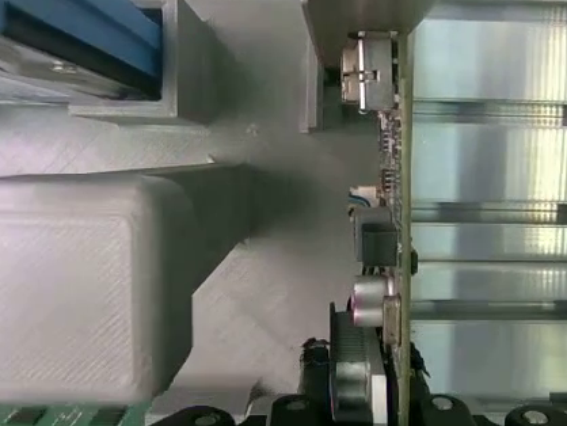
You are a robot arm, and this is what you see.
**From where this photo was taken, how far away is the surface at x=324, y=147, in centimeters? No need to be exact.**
about 20 cm

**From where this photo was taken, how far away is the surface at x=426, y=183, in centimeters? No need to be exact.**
about 21 cm

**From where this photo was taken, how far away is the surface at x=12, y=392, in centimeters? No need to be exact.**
about 7 cm

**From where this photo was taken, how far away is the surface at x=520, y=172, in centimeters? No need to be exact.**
about 20 cm

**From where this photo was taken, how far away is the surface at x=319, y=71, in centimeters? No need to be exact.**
about 16 cm

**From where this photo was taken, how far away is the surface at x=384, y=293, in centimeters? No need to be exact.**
about 12 cm

